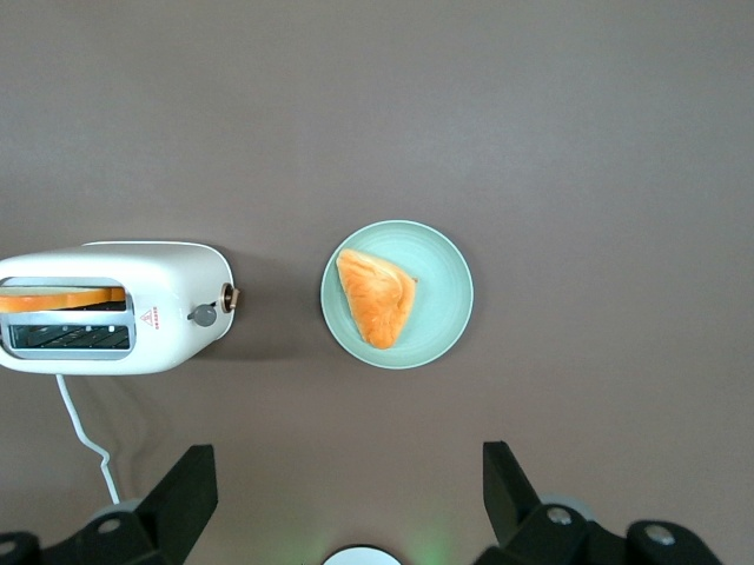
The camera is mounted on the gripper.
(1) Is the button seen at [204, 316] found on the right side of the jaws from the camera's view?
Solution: No
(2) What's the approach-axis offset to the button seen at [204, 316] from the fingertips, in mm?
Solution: 329 mm
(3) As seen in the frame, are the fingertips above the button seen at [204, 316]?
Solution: No
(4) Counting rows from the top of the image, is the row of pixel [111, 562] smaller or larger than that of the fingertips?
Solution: Larger
